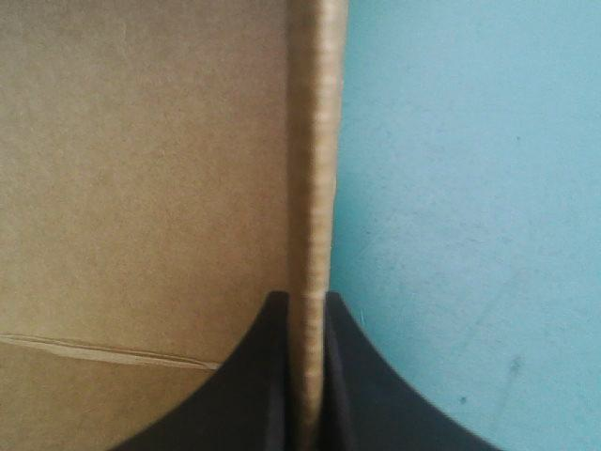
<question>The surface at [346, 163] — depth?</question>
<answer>0.326m</answer>
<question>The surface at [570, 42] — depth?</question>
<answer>0.325m</answer>
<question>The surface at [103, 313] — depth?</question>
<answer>0.180m</answer>
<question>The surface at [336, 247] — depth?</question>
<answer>0.313m</answer>
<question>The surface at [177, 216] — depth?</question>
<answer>0.168m</answer>
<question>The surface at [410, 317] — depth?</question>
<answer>0.298m</answer>
